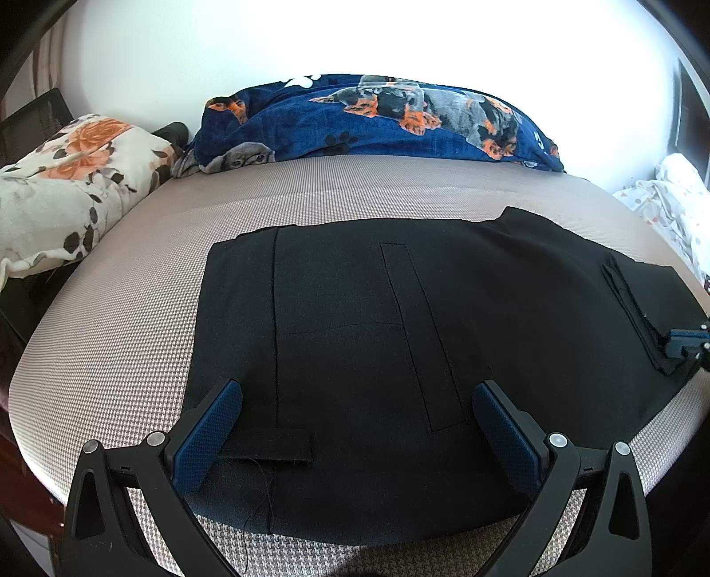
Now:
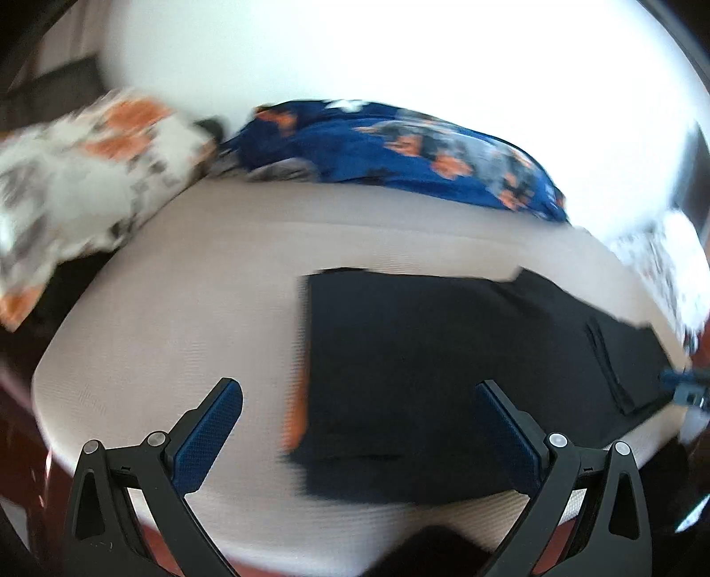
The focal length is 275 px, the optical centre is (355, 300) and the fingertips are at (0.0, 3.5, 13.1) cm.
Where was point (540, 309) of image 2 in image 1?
[541, 249]
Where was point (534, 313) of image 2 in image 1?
[534, 255]
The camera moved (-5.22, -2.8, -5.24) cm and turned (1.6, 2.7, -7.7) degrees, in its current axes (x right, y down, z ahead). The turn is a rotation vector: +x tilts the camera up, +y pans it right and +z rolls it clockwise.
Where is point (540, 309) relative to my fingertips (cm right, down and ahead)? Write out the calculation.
Same point in image 1: (541, 249)
Lens distortion: too large to triangulate
Depth: about 26.0 cm
Right of the camera: about 21.0 cm
Down from the camera: about 0.9 cm
From the fingertips = (right, down, depth) - fingertips = (21.0, 0.9, 26.0) - (0.0, 3.5, 13.1) = (21.0, -2.6, 12.9) cm
Between the fingers? no
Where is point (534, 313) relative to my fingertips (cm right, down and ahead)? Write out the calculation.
Same point in image 1: (534, 255)
Lens distortion: too large to triangulate
Depth: about 25.4 cm
Right of the camera: about 19.7 cm
Down from the camera: about 1.4 cm
From the fingertips = (right, down, depth) - fingertips = (19.7, 1.4, 25.4) - (0.0, 3.5, 13.1) = (19.7, -2.1, 12.3) cm
Between the fingers? no
